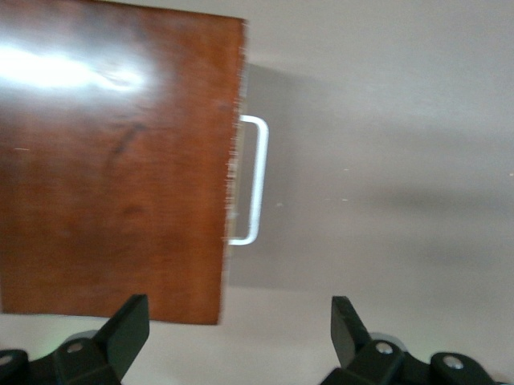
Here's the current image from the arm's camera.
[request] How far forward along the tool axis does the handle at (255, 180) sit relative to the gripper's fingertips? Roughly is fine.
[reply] About 39 cm.
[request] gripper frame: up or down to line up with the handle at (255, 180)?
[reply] Up.
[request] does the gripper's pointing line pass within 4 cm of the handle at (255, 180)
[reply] Nope.
